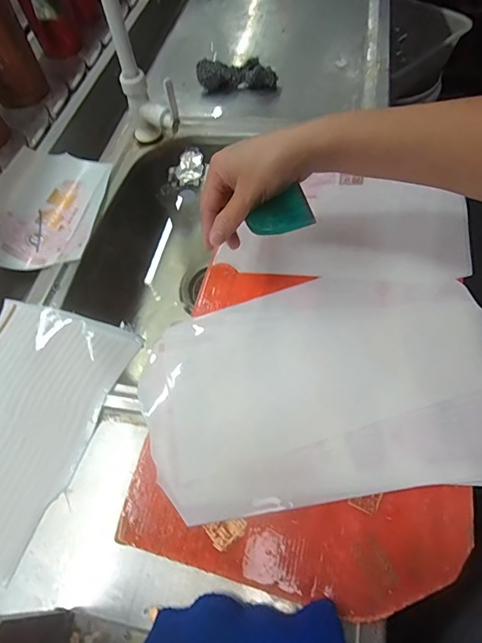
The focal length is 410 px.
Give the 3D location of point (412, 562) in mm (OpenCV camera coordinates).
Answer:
(127, 179, 302)

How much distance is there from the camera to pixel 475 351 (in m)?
0.385

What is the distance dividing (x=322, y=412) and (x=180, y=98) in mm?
560

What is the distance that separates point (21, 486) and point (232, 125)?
549 millimetres

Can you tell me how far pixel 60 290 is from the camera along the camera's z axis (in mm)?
489

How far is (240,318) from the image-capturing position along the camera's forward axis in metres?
0.429

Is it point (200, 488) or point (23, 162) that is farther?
point (23, 162)

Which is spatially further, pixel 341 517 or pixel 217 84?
pixel 217 84

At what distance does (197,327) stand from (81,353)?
137 millimetres

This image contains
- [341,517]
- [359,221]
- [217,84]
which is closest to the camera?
[341,517]

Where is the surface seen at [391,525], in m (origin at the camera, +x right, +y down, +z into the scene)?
(0.116, 0.158, 0.315)

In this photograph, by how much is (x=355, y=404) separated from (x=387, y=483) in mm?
69

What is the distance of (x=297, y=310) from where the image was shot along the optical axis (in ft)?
1.395

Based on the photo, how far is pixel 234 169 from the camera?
0.360 m

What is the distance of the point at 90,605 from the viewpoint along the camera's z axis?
1.047ft

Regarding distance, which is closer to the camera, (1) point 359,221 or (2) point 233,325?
(2) point 233,325

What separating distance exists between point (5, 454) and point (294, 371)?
0.978ft

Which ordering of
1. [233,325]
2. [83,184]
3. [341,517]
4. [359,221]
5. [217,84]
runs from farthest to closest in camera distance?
1. [217,84]
2. [83,184]
3. [359,221]
4. [233,325]
5. [341,517]

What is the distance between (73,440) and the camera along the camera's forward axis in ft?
1.355

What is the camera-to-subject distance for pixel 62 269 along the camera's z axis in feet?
1.641

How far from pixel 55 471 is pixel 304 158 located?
37.3 centimetres

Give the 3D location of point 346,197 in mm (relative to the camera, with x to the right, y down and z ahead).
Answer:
(131, -154, 506)

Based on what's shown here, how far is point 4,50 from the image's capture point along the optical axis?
58.2 cm
